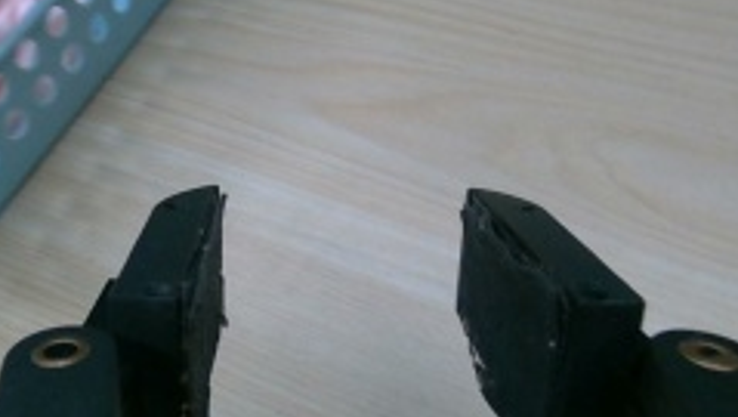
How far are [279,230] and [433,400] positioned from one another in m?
0.065

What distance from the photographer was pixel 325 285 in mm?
190

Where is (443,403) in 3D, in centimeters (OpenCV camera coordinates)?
(1.8, 4.9, 17.4)

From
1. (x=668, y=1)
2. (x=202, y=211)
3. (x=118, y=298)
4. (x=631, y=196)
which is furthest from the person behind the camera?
(x=668, y=1)

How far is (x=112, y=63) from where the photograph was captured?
0.228 m

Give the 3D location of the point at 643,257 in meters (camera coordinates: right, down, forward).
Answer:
(0.075, 0.014, 0.198)

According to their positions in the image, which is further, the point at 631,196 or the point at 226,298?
the point at 631,196

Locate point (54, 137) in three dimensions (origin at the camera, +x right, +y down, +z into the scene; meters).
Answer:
(-0.104, -0.023, 0.210)

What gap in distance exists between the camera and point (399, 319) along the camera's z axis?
18.5 cm

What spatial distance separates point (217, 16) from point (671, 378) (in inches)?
8.62

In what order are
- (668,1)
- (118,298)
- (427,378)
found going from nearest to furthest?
1. (118,298)
2. (427,378)
3. (668,1)

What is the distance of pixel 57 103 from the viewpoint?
0.205m

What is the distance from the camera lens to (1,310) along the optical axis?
18.2 cm

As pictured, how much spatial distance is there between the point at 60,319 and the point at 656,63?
0.683ft

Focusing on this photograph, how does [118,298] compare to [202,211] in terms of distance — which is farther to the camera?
[202,211]

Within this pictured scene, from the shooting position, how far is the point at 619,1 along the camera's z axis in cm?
25.5

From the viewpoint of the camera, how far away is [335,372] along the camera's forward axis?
17.7 cm

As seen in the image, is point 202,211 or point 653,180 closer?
point 202,211

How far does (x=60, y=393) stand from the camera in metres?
0.059

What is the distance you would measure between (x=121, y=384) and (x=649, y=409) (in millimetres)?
54

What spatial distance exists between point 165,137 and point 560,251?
16.4 cm

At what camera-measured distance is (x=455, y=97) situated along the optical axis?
229 mm

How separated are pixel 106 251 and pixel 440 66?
12.7cm
